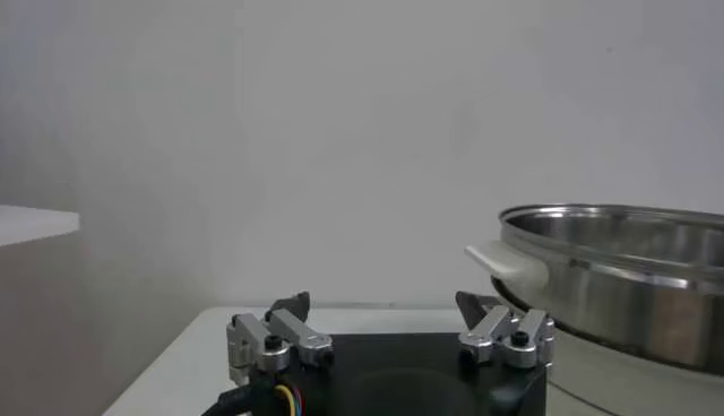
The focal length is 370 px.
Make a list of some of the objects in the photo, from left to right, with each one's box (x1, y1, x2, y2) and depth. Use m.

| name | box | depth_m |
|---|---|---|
| white shelf | [0, 205, 79, 246] | 0.378 |
| stainless steel pot | [466, 205, 724, 375] | 0.253 |
| white electric cooker base | [550, 330, 724, 416] | 0.276 |

